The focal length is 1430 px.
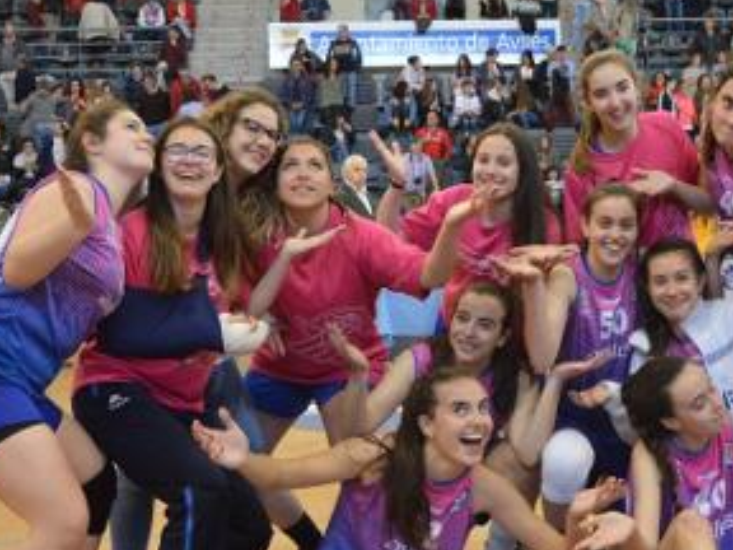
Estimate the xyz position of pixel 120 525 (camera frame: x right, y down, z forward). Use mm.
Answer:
(-801, 824, 4779)

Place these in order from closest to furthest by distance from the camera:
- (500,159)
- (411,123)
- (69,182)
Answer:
(69,182)
(500,159)
(411,123)

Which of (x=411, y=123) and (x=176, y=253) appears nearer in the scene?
(x=176, y=253)

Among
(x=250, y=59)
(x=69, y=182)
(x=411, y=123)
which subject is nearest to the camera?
(x=69, y=182)

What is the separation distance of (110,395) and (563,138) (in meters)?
13.6

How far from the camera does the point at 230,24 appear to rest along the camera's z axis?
23.0 meters

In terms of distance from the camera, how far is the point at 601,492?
3773 mm

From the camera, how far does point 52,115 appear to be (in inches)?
714

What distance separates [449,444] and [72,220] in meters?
1.18

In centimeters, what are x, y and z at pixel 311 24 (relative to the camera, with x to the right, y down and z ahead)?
(-78, -363, 2101)

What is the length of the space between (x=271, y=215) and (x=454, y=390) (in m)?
1.08

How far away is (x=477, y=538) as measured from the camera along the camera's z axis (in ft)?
19.5

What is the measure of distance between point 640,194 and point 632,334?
1.52 ft

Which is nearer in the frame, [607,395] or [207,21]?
[607,395]

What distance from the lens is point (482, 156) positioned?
461 cm

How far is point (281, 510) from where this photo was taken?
508 cm

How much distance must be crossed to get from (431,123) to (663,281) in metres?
12.9

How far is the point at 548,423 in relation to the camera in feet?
14.3

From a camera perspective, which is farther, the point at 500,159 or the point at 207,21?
the point at 207,21

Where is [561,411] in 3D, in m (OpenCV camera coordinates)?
(0.63, 0.44, 4.56)

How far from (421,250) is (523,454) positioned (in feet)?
2.72

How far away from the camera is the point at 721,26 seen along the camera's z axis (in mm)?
20294

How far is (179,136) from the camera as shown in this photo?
4.31 metres
